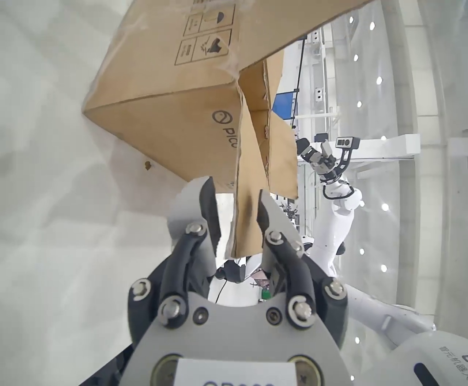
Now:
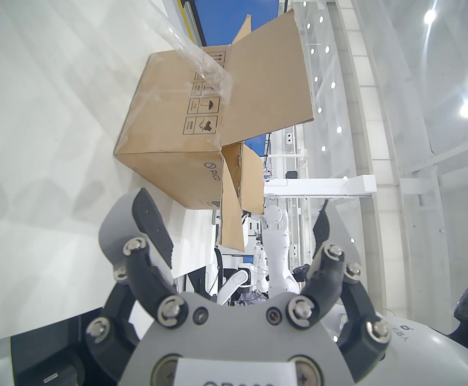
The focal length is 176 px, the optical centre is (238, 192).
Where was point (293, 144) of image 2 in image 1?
[323, 101]
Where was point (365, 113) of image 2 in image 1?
[410, 60]
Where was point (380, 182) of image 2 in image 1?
[425, 142]
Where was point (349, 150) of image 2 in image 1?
[391, 104]
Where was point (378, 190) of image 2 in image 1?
[422, 152]
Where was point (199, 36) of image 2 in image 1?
out of view
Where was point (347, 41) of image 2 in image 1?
out of view
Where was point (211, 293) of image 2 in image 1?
[239, 264]
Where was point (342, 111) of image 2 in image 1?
[383, 58]
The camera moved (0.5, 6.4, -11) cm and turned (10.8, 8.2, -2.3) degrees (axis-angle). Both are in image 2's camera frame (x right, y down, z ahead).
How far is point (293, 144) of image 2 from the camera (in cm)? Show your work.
Same point in image 1: (323, 101)
Lens distortion: small
Without the rotation = (323, 101) rotated by (-10.8, -8.2, 2.3) degrees = (292, 146)
Parallax in y = 146 - 144 = 2 px, too small to triangulate
Estimated depth ~ 862.6 cm
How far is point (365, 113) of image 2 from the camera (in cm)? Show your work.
Same point in image 1: (410, 60)
Lens distortion: too large to triangulate
Estimated depth ~ 689.4 cm
